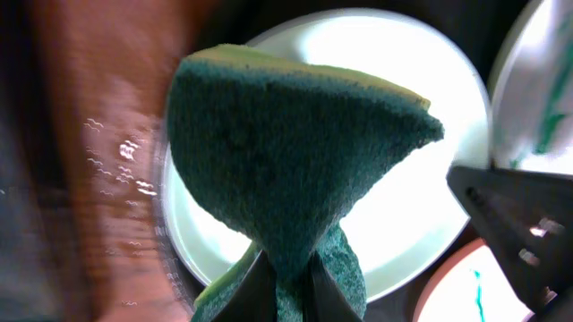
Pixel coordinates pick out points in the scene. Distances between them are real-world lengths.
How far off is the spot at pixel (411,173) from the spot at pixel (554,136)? About 4.1 inches
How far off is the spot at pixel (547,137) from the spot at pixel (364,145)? About 7.8 inches
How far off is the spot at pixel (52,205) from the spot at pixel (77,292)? About 2.6 inches
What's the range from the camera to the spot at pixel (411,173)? About 7.5 inches
